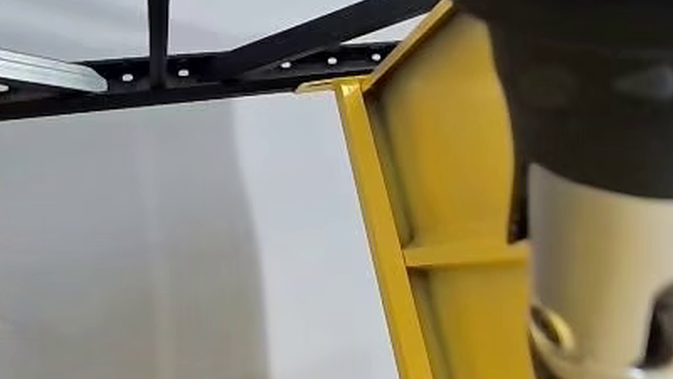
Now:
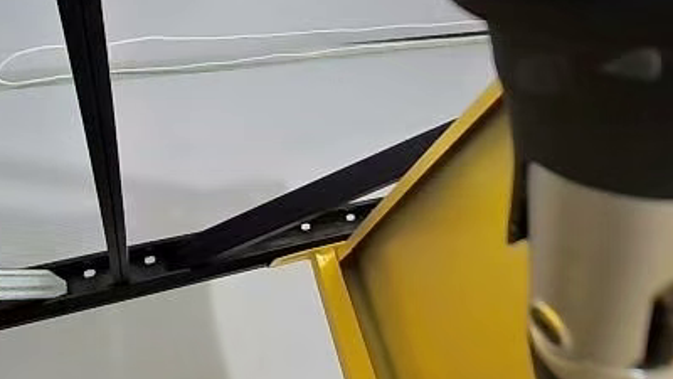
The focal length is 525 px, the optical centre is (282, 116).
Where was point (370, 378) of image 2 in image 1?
[381, 191]
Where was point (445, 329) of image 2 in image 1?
[459, 146]
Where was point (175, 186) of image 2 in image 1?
[199, 29]
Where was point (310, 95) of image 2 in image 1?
out of view
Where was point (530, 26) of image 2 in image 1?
on the gripper
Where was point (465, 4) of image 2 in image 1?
on the gripper
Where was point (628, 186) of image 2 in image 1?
on the gripper
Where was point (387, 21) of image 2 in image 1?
out of view
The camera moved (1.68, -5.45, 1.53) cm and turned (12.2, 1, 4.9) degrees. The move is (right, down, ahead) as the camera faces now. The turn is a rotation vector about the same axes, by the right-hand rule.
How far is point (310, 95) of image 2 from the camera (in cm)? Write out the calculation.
In image 1: out of view, so can't triangulate
Depth by eye ≈ 95.3 cm
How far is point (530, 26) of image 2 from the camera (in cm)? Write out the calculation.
In image 1: it moves with the camera, so can't triangulate
Depth by eye ≈ 6.1 cm
